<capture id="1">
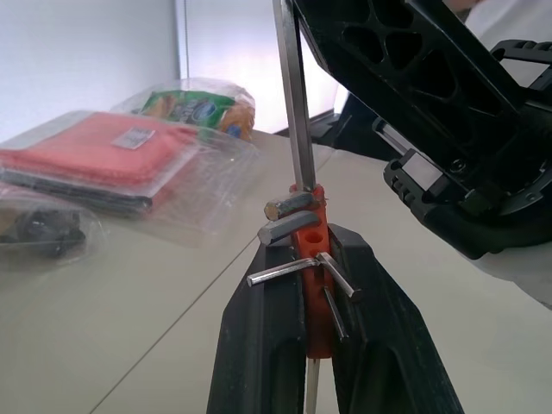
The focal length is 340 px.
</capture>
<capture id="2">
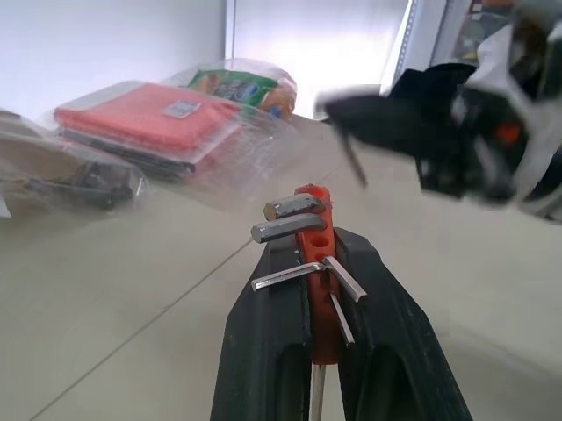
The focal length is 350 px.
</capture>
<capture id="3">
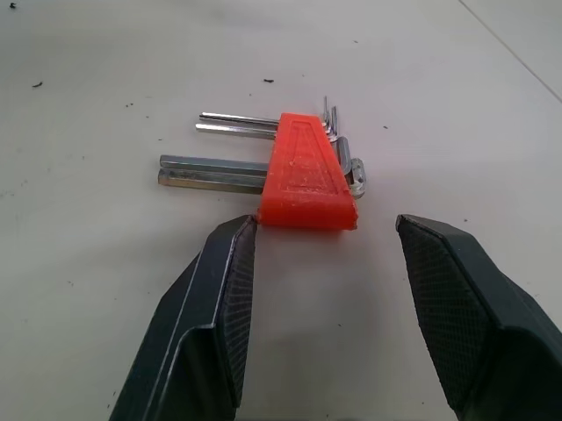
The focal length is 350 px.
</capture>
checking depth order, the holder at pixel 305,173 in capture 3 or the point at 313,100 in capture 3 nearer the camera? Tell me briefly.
It looks like the holder at pixel 305,173 in capture 3 is nearer.
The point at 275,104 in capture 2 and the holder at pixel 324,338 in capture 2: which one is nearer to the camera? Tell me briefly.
The holder at pixel 324,338 in capture 2 sits closer.
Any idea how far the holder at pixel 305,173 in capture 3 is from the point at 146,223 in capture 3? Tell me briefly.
The distance is about 5.2 centimeters.
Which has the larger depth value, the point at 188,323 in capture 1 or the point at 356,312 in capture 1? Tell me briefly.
The point at 188,323 in capture 1, by depth.
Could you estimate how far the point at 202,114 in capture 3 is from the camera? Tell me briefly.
It's about 13.0 centimeters away.
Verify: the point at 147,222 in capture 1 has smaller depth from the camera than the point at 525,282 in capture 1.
Nope
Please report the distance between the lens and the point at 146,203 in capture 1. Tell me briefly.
39.3 centimeters, roughly.
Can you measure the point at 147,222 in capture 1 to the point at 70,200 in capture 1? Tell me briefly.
The distance is about 10.0 centimeters.
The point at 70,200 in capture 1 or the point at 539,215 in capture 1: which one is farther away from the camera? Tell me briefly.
Looks like the point at 70,200 in capture 1.
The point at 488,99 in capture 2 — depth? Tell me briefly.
14.8 centimeters or so.
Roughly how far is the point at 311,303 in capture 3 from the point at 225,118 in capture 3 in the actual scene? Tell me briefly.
The distance is about 7.5 centimeters.
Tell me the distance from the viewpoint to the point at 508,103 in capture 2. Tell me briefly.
Estimated at 14.5 centimeters.
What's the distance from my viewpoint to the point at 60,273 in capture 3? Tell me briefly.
Roughly 9.4 centimeters.
